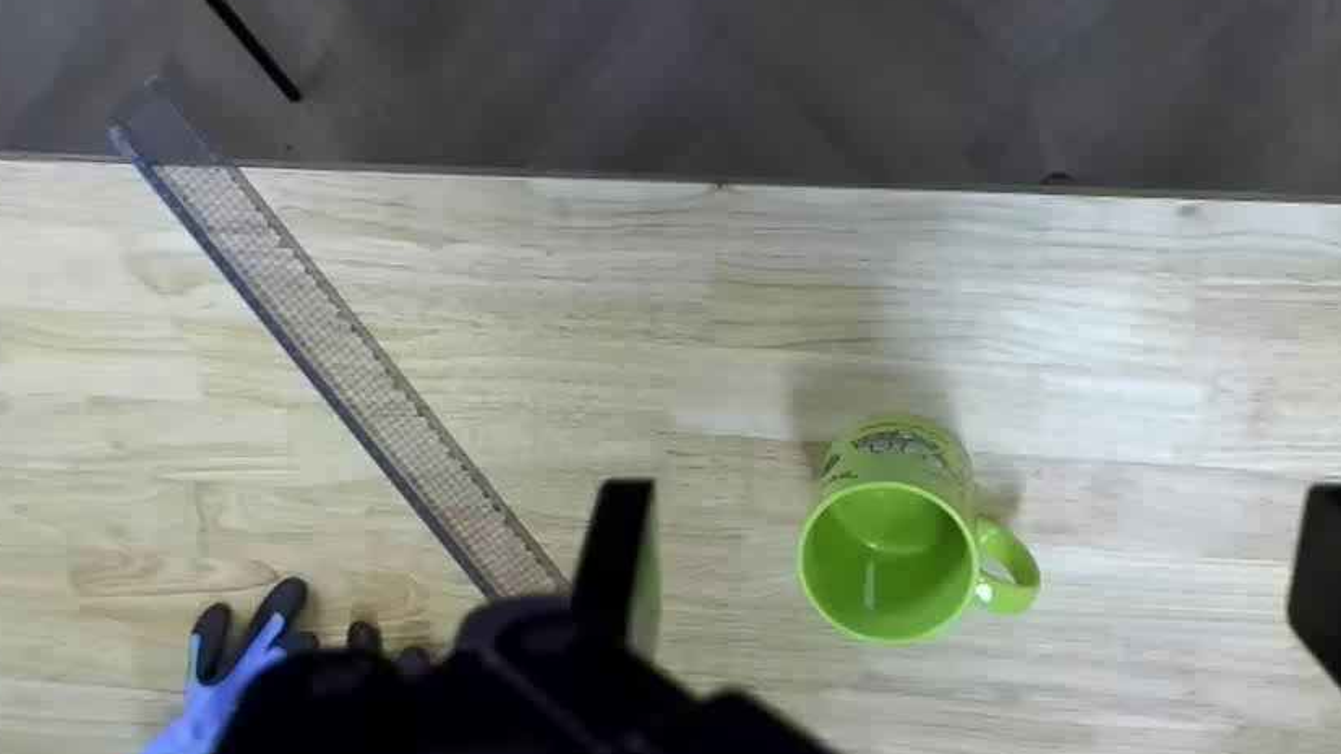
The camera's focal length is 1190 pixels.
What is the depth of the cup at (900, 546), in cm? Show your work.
True span ≈ 10.5 cm
Edge pixels: (835, 443), (950, 624)
Apparent span = √((950 − 835)² + (624 − 443)²) = 214 px
Depth = focal length × true span / apparent span = 1190 × 10.5 / 214 = 58.4 cm
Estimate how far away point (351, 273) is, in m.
0.66
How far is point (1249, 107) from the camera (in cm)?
120.7
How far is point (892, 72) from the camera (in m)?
1.26
